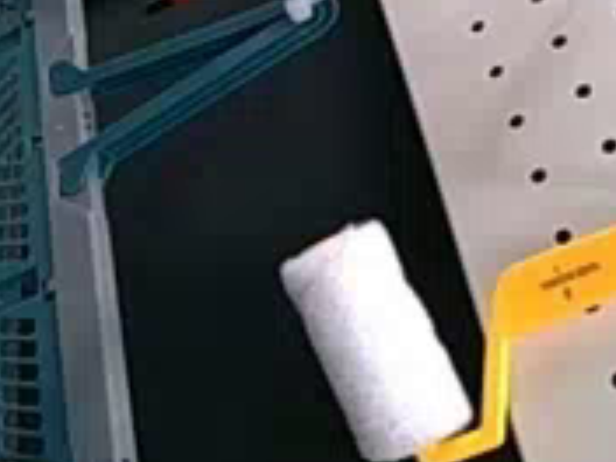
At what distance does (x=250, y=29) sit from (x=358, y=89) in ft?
0.465

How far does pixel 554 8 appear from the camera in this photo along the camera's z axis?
0.333 metres

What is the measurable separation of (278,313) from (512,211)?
11.8cm

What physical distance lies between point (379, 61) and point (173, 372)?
0.188 m

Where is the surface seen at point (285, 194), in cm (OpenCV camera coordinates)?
(-1.2, -1.9, 38.1)

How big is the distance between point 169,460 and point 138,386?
0.143ft

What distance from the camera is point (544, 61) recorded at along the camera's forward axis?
12.79 inches

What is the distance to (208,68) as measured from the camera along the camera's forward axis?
0.256 m

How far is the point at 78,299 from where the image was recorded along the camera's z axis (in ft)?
0.867

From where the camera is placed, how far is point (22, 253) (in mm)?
287

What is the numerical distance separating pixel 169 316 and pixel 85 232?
0.122 m

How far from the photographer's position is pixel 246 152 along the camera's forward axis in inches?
16.02

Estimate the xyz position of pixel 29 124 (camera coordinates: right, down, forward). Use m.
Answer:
(-0.112, -0.043, 0.301)

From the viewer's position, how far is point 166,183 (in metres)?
0.427

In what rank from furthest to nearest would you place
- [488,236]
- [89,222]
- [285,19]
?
[488,236], [89,222], [285,19]

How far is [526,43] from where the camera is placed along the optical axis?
1.094 ft

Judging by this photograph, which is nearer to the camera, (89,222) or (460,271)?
(89,222)

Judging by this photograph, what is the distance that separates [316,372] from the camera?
0.334m

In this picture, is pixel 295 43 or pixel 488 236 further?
pixel 488 236

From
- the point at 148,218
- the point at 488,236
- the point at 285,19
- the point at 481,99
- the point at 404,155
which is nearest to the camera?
the point at 285,19

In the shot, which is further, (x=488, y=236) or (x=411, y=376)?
(x=488, y=236)

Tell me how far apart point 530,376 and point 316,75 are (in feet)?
0.666

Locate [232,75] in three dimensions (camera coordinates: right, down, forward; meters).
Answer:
(-0.026, -0.053, 0.256)
